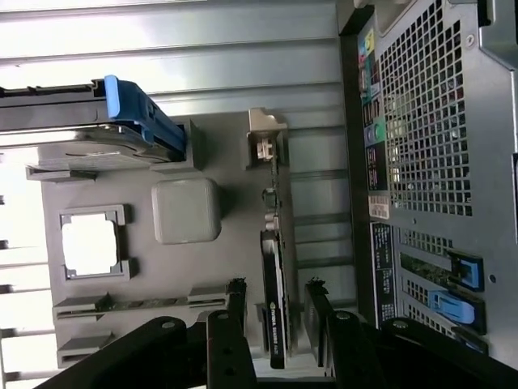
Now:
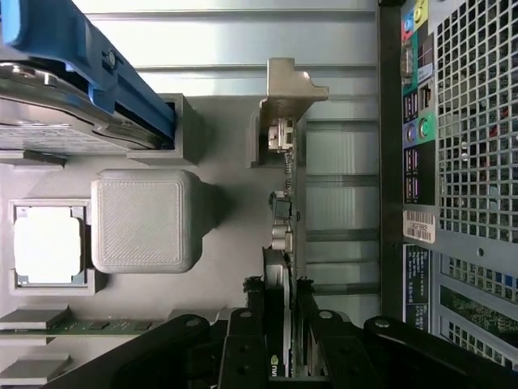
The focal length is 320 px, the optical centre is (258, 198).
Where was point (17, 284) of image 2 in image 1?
[67, 277]
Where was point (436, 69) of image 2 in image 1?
[381, 87]
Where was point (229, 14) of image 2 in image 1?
[219, 48]
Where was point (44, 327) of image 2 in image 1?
[93, 307]
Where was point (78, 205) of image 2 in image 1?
[111, 210]
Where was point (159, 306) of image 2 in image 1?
[181, 287]
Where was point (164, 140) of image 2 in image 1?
[177, 154]
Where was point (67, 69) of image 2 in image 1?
[134, 123]
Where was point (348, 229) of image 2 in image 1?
[327, 214]
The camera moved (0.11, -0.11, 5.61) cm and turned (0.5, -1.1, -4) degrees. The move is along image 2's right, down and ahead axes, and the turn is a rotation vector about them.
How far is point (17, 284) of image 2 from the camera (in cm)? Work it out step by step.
Match in image 1: (67, 277)
Lens distortion: small
Corrected for the turn = (67, 277) rotated by (-0.5, 1.1, 4) degrees = (70, 266)
Disparity in x = 70 - 17 = 53 px
Pixels from centre = 70 - 258 = -188 px
Depth = (focal length · move right - pixels from centre · move ahead) / disparity = (320 · 0.11 - (-188) · 5.61) / 53 = (35.2 - (-1054.68)) / 53 = 1089.88 / 53 = 20.6 cm
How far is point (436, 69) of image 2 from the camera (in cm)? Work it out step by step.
Match in image 1: (381, 87)
Lens distortion: small
Corrected for the turn = (381, 87) rotated by (-0.5, 1.1, 4) degrees = (395, 98)
Disparity in x = 395 - 436 = -41 px
Pixels from centre = 395 - 258 = 137 px
Depth = (focal length · move right - pixels from centre · move ahead) / disparity = (320 · 0.11 - 137 · 5.61) / (-41) = (35.2 - 768.57) / (-41) = -733.37 / (-41) = 17.9 cm
